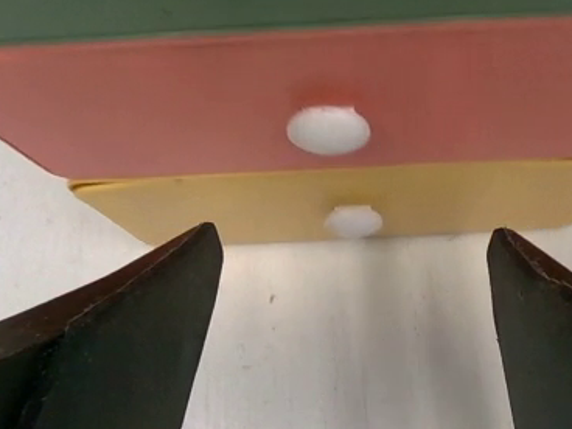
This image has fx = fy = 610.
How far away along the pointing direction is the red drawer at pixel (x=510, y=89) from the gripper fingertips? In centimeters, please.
2.9

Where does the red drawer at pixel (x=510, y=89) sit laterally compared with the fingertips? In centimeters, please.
right 3.8

